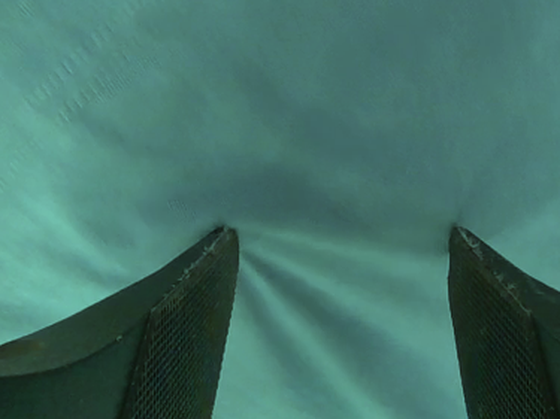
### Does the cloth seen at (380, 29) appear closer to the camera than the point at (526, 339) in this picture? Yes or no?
No.

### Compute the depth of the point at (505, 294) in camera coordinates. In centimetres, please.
9.8

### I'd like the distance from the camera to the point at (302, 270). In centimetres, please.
16.0

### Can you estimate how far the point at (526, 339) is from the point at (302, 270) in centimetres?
8.2

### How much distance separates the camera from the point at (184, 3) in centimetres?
12.1

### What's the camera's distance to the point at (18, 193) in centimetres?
15.1

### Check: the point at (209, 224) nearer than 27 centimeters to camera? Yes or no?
Yes.

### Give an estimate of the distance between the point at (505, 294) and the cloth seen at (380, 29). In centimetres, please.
6.1

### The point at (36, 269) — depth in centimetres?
16.4

